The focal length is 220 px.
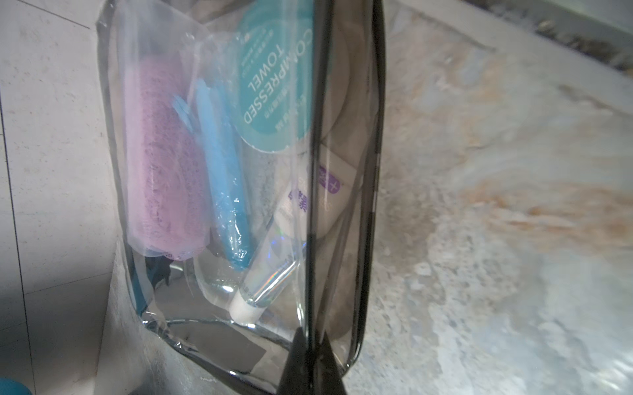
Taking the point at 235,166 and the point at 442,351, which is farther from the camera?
the point at 235,166

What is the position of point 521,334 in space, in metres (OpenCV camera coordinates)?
(0.079, 0.042, 0.081)

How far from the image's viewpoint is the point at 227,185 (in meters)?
0.14

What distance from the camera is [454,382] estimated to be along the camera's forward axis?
0.10m

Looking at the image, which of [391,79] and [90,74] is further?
[90,74]

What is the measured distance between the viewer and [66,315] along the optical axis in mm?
337

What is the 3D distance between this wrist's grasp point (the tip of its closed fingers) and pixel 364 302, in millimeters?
35

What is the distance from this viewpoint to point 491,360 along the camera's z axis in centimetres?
8.7

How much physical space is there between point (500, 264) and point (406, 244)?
0.03 m

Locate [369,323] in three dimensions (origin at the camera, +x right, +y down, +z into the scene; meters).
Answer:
(0.032, 0.053, 0.111)

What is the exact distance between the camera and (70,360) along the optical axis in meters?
0.40

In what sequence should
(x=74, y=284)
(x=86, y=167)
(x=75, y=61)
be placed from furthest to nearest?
(x=74, y=284), (x=86, y=167), (x=75, y=61)

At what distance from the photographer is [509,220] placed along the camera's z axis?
78 mm

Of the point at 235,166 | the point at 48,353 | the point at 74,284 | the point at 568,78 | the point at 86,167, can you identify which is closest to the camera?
the point at 568,78

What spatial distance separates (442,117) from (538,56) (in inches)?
1.14

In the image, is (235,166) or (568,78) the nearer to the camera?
(568,78)

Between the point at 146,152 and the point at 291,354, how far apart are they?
0.468 feet

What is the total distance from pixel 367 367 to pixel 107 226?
0.35 m

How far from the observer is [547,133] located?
0.232 ft

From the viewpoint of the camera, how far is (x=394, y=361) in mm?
107

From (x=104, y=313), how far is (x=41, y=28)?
40.3 centimetres

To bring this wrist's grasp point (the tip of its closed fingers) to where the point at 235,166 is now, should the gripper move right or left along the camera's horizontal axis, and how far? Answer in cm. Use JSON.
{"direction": "left", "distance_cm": 4.2}

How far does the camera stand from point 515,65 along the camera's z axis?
0.07 meters

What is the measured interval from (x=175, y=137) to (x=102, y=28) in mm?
130

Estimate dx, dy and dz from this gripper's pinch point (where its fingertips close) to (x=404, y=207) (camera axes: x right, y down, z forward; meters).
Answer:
(0.044, -0.052, 0.001)

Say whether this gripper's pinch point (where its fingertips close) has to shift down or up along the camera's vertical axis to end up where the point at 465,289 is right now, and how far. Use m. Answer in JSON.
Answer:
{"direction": "up", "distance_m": 0.021}

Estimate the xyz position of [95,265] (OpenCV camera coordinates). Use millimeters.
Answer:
(-303, 73, 320)
